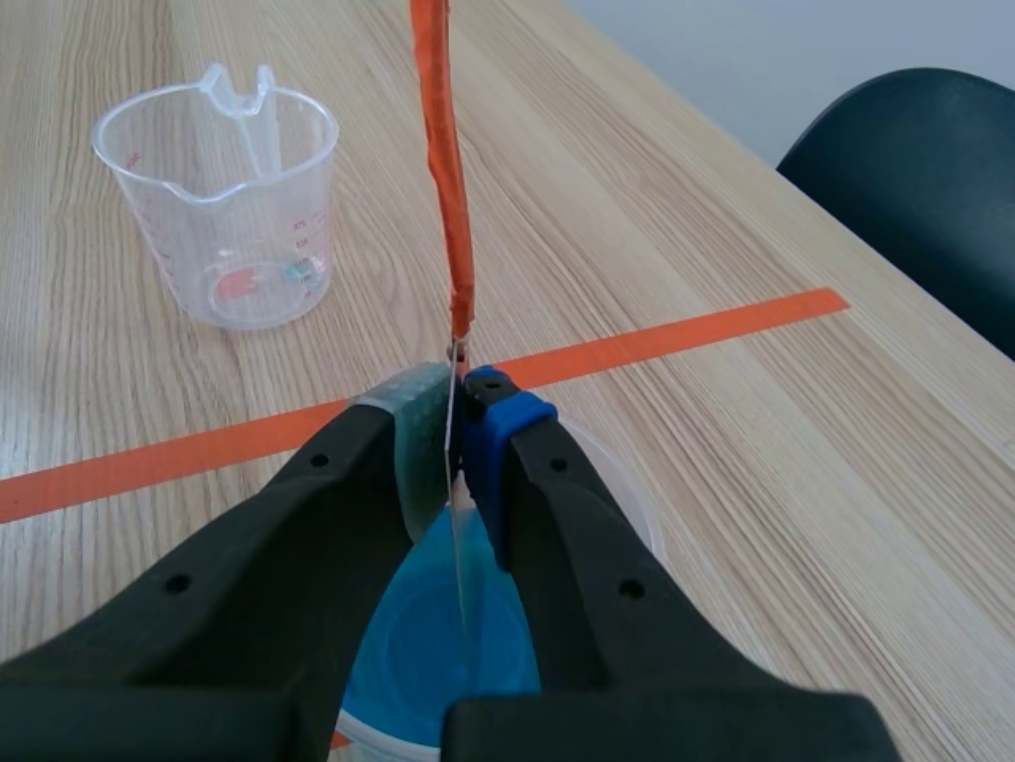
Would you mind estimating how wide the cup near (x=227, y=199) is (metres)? The cup near (x=227, y=199): about 0.090 m.
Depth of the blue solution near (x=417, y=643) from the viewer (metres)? Somewhere near 0.206 m.
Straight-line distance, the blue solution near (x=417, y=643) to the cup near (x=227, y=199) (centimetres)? Straight line: 17.3 cm.
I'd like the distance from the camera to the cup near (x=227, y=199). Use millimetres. 228 mm from the camera.
